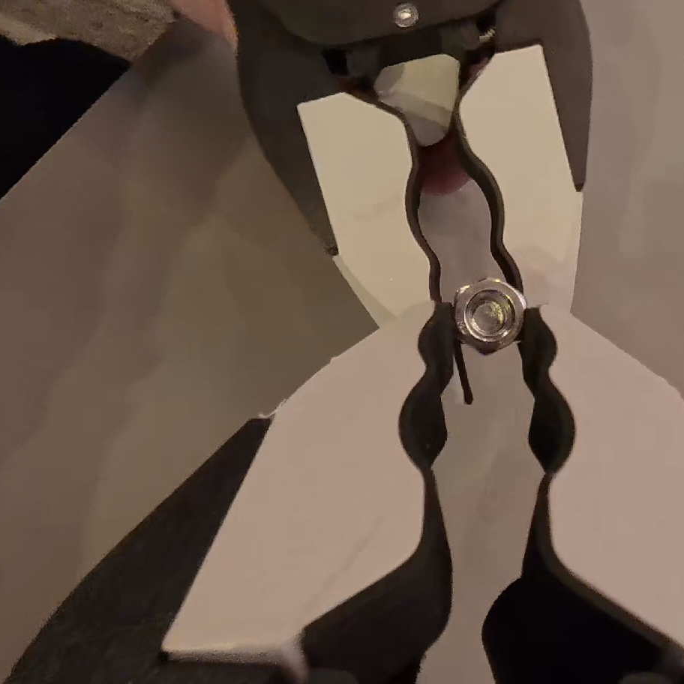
Q1. Could you estimate how far the surface at (146, 57) is from the camera?
A. 35.4 cm
B. 11.1 cm
C. 16.3 cm
D. 24.0 cm
A1. A. 35.4 cm

Q2. Please tell me the depth of the surface at (496, 492) as seen from the camera.
A. 23.3 cm
B. 15.1 cm
C. 55.4 cm
D. 35.9 cm
A2. A. 23.3 cm

Q3. Is the surface at (305, 73) more in the foreground than the surface at (194, 646)?
A. Yes
B. No
A3. B. No

Q4. Camera-to-surface at (489, 130) range?
A. 8.1 cm
B. 16.2 cm
A4. B. 16.2 cm

Q5. Please identify which of the surface at (592, 651) and the surface at (479, 195) is nearest the camera.
A. the surface at (592, 651)
B. the surface at (479, 195)
A5. A. the surface at (592, 651)

